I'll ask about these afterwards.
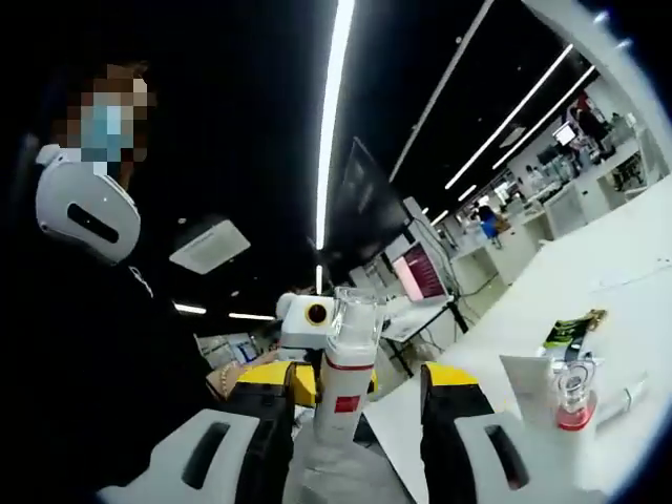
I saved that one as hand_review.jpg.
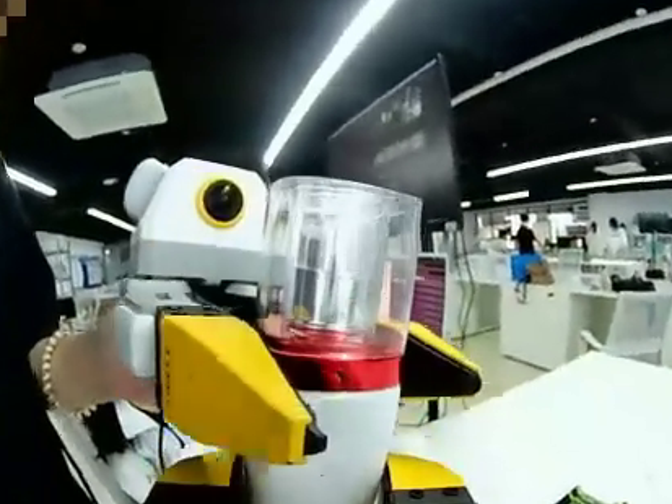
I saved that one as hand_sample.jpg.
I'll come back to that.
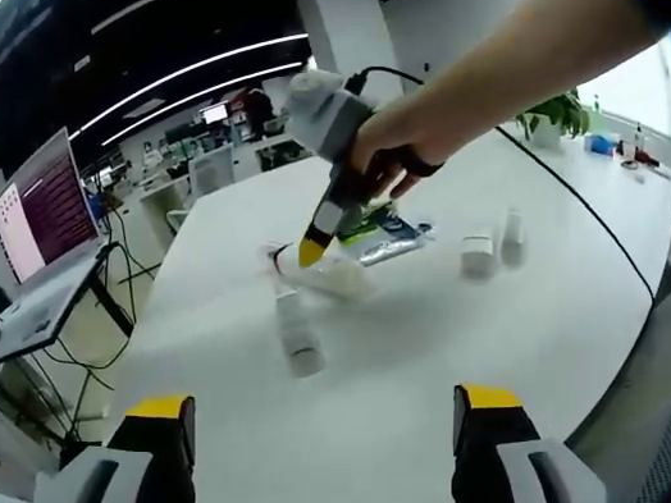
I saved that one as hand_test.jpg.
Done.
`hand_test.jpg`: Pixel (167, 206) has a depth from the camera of 7 feet.
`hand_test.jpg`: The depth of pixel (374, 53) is 8 feet.
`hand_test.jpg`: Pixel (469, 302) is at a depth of 1 foot.
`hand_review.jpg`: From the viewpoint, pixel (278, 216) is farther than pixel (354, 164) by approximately 9 feet.
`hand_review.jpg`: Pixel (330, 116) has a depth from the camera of 6 feet.
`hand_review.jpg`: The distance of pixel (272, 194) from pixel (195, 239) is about 4 feet.
